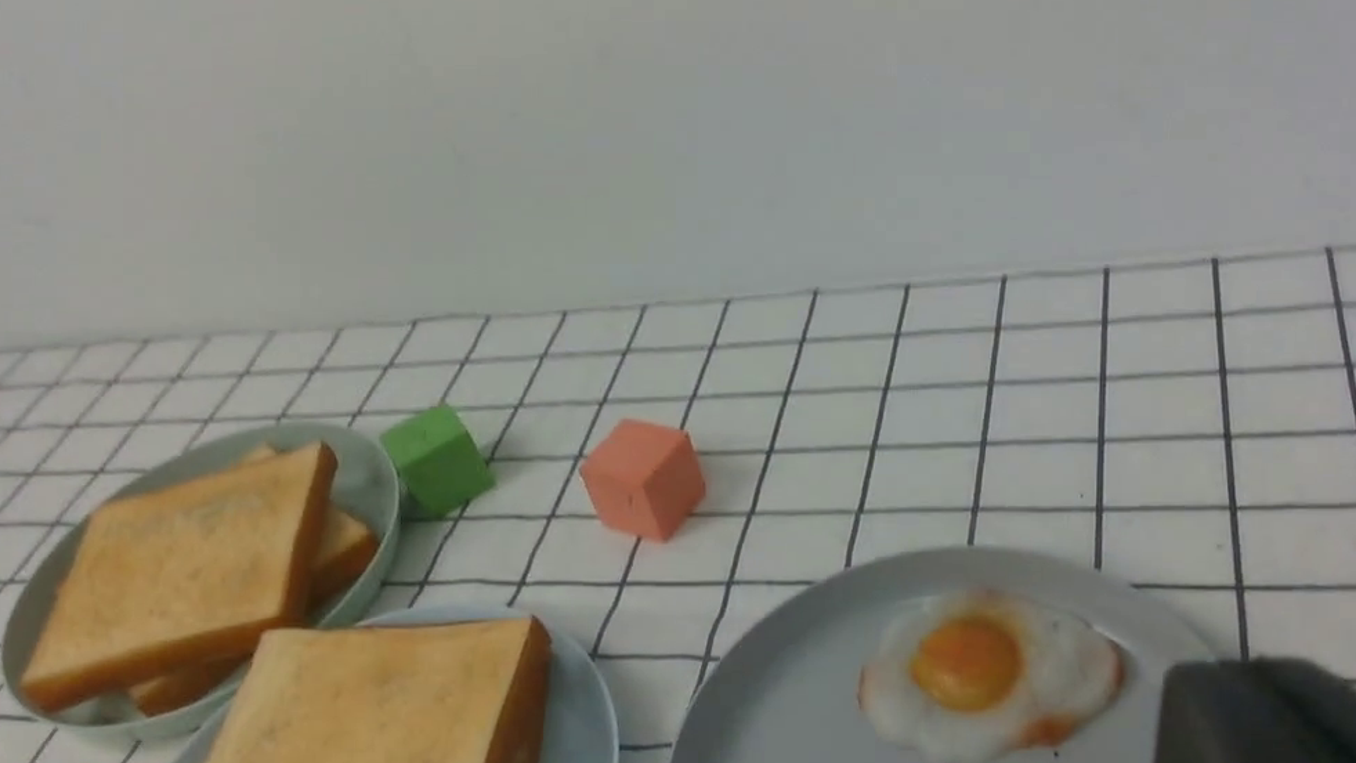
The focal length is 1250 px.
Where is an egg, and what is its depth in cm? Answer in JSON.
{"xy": [993, 673], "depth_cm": 42.8}
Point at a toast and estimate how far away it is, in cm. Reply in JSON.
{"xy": [195, 556], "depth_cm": 55.6}
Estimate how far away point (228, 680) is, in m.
0.54
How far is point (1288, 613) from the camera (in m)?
0.43
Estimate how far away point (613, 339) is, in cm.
66.8
